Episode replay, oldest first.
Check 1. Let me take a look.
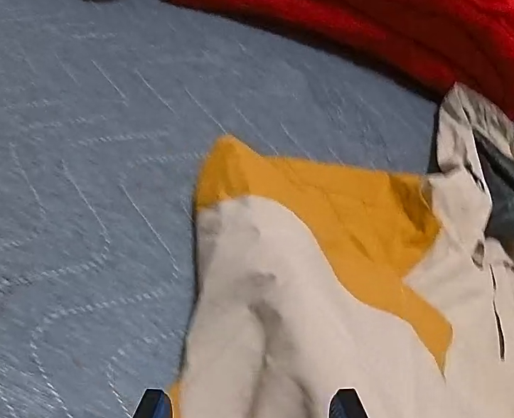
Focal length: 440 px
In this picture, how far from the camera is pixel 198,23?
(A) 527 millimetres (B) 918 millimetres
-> A
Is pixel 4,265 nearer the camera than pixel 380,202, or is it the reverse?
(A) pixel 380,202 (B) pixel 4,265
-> B
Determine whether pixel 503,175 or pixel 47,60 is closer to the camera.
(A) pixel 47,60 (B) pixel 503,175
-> A
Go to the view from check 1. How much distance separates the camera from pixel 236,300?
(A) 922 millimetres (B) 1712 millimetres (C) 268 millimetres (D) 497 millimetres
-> C
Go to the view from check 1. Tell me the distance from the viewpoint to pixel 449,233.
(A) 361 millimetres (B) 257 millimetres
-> A
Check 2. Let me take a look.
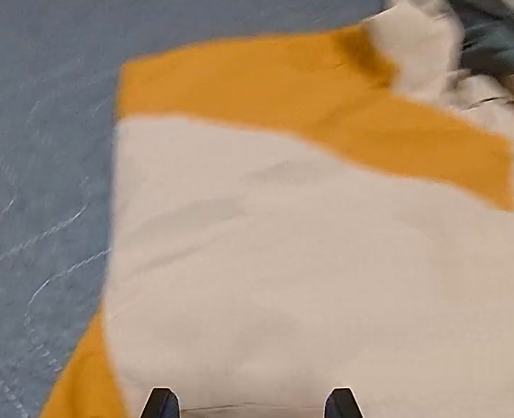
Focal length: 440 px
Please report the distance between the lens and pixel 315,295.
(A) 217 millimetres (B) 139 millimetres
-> A
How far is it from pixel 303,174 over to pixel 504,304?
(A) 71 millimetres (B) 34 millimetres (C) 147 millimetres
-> C
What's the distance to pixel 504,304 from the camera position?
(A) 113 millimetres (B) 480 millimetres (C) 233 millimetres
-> C
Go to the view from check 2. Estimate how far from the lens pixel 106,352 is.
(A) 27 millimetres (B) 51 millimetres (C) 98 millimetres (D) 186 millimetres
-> D
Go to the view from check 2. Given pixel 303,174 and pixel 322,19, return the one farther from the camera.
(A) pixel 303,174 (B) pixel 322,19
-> B
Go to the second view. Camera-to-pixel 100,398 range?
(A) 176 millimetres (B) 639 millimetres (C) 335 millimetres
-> A
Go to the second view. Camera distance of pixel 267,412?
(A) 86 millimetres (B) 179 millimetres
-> B
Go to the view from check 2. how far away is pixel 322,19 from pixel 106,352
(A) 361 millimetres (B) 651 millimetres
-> A
